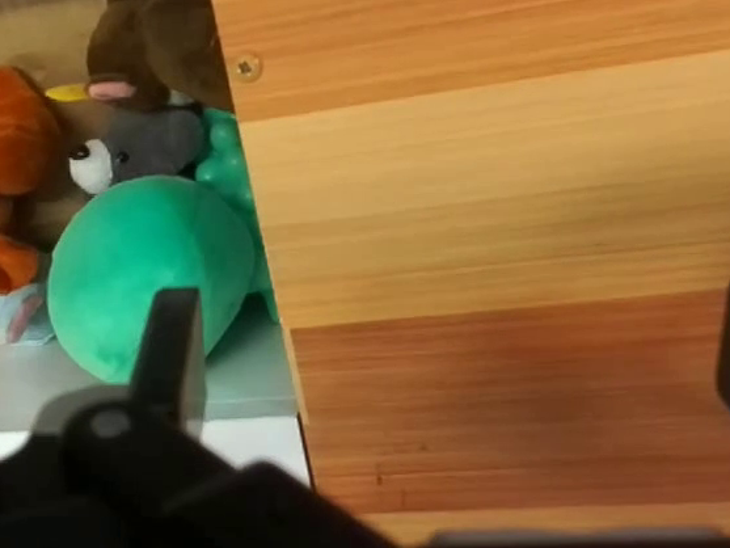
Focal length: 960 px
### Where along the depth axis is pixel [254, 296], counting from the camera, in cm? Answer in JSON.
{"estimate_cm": 36.2}

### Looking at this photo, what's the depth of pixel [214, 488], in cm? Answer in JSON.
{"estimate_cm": 9.5}

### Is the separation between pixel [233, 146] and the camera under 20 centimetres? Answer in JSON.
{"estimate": false}

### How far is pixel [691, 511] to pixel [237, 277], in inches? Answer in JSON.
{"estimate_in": 6.2}

